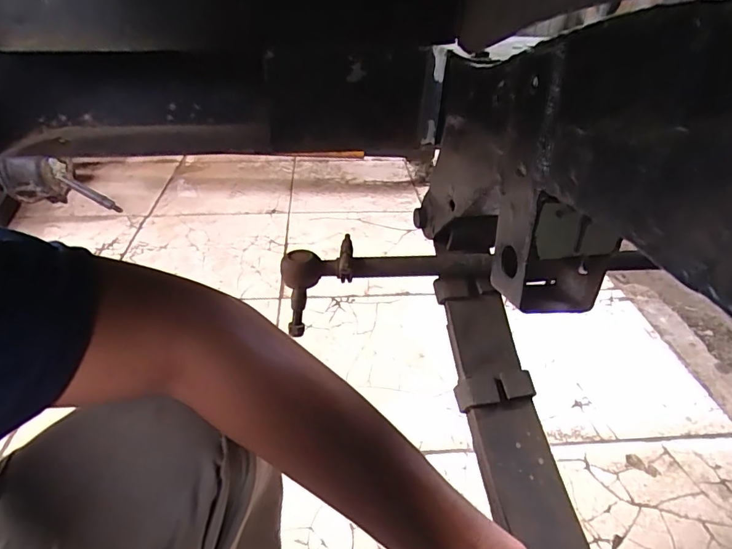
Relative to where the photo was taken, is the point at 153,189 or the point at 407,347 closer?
the point at 407,347

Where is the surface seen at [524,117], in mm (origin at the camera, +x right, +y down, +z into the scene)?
(103, -102, 306)

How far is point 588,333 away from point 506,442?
67.0 centimetres

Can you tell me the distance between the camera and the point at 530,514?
40.6cm

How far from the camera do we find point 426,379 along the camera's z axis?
0.903 meters

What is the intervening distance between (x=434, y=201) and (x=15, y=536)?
401mm

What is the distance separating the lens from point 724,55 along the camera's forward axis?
0.173 m

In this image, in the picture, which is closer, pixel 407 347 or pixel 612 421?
pixel 612 421

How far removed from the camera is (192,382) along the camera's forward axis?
0.783ft

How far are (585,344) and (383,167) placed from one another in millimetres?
934

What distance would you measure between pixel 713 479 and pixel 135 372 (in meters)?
0.871

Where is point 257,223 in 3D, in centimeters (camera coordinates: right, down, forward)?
(-31.3, -14.8, 134.8)

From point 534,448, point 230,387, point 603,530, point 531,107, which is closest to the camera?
point 230,387

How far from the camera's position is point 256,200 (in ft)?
4.694

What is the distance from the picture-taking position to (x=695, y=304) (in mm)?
1064

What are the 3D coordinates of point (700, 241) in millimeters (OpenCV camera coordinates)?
(136, -13, 191)

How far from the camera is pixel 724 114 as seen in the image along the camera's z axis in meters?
0.178

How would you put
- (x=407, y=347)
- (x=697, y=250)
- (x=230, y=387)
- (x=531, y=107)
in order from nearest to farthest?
(x=697, y=250) → (x=230, y=387) → (x=531, y=107) → (x=407, y=347)

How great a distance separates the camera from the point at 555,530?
398 mm

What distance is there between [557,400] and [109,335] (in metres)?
0.813

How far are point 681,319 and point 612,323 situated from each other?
0.139 meters

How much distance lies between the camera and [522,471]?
0.420 metres

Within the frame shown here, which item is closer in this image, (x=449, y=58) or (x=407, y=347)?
(x=449, y=58)
